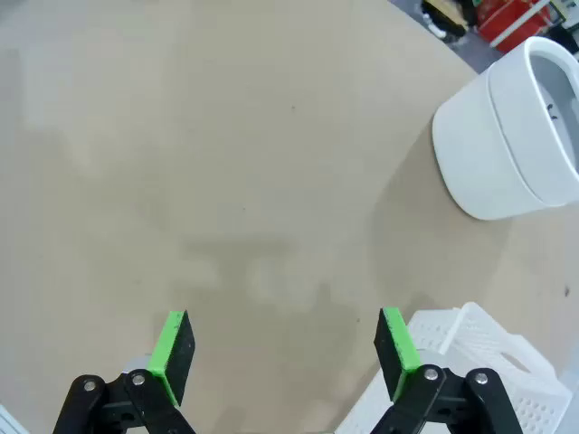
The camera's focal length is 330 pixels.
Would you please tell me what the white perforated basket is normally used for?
Holding and organising small items.

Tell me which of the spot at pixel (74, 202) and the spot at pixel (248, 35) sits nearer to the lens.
The spot at pixel (74, 202).

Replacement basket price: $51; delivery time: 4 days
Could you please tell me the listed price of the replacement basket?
The replacement basket is listed at $51.

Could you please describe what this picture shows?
A black gripper with green-edged fingers is over a light tan surface, with a white rounded container at the upper right and a white perforated plastic basket at the lower right.

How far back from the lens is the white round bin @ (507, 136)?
19.4 centimetres.

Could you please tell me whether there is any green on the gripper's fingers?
Yes, both fingers have bright green on them.

